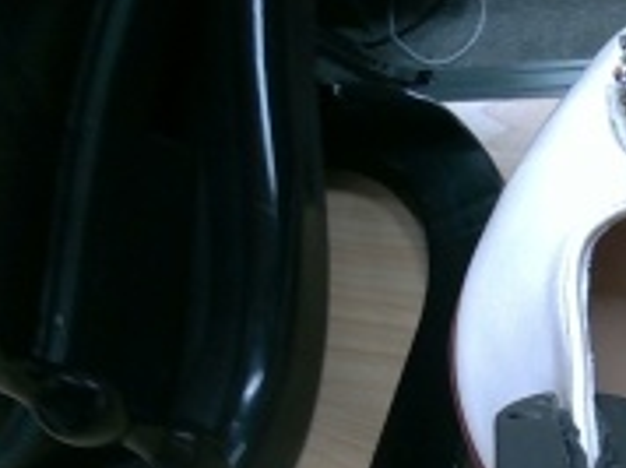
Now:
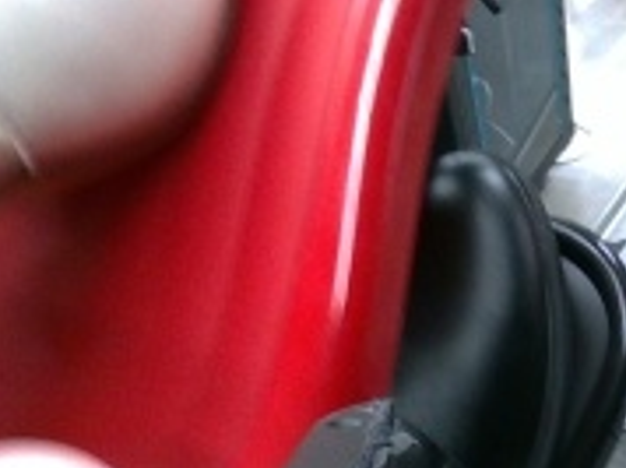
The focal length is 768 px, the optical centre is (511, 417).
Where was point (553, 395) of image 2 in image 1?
out of view
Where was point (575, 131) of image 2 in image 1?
out of view
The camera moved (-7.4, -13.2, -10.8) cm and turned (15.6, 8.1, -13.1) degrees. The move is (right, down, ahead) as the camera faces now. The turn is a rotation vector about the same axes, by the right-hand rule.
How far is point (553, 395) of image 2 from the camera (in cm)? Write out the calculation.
Match in image 1: out of view, so can't triangulate
Estimated depth ≈ 28.4 cm
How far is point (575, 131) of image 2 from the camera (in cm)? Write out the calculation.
Match in image 1: out of view, so can't triangulate
Estimated depth ≈ 202.9 cm
